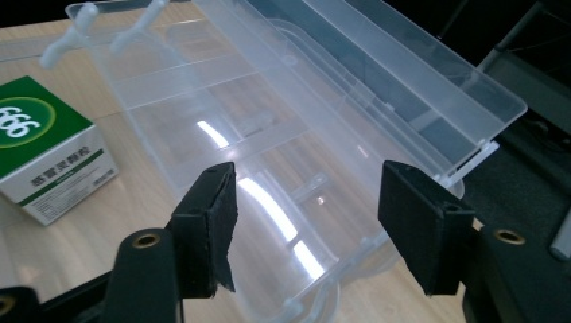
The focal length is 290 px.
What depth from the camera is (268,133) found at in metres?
0.373

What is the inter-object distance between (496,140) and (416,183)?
74.44 inches

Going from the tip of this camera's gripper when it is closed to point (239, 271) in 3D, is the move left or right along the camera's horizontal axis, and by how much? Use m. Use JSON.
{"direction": "left", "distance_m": 0.052}

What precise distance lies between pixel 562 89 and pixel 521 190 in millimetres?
485

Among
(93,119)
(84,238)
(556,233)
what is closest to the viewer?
(84,238)

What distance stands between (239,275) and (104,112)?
252 millimetres

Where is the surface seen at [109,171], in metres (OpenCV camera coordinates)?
(-0.174, 0.010, 0.290)

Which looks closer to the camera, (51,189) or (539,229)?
(51,189)

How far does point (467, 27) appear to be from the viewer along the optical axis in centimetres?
155.1

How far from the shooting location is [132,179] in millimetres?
305

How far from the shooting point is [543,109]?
1381 millimetres

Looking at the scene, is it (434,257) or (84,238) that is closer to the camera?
(434,257)

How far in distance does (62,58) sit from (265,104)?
277 millimetres

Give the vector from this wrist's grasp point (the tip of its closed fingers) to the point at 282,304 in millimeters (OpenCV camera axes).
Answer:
(-11, 123, 151)

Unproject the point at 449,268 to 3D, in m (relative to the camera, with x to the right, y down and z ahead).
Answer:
(0.040, 0.026, 0.071)

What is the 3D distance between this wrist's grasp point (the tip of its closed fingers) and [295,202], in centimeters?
21.6

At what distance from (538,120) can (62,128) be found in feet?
7.217

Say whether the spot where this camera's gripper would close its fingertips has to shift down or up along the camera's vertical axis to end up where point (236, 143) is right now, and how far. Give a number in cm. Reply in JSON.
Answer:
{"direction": "up", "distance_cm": 2.8}

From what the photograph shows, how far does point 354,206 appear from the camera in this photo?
1.106 feet

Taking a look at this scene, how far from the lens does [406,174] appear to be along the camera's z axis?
0.287ft

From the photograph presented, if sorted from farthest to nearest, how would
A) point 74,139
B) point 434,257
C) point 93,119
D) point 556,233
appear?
point 556,233 → point 93,119 → point 74,139 → point 434,257

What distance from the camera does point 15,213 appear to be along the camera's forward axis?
0.863 feet

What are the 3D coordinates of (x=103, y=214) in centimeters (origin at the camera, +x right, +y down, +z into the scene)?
(-17.4, 5.1, 27.9)

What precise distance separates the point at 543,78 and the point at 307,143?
153.7 cm

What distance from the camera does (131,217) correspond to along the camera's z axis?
0.927ft

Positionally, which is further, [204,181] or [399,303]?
[399,303]

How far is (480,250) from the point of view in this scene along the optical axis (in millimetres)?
65
